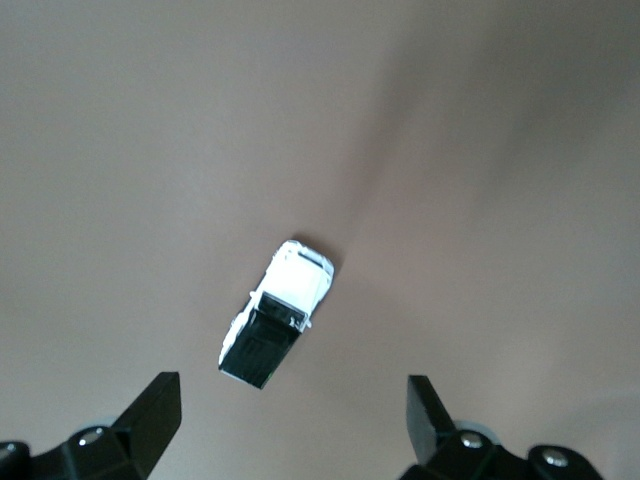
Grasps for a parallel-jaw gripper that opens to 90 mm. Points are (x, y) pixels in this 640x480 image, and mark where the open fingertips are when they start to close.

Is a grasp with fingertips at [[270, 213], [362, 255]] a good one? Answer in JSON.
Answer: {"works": false, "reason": "slips"}

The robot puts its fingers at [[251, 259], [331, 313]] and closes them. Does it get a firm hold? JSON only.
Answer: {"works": true}

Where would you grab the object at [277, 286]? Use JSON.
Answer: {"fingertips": [[239, 289], [317, 329]]}

